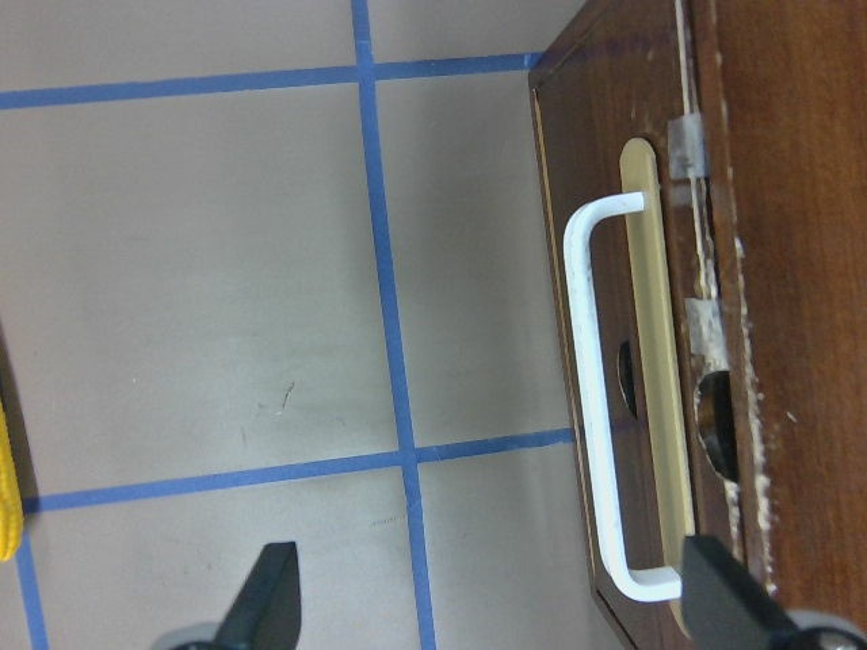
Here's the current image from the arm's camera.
### Should the hand be moved left or right to match up with the drawer seen at 561,164?
Easy: right.

### what in-plane offset gets the end effector aligned with the thin handle seen at 595,408 in the wrist cam view
I need it in m.
Just 0.052 m right and 0.013 m up.

### What advance is still needed to bring the fingertips level with the drawer seen at 561,164 (m)?
Around 0.210 m forward.

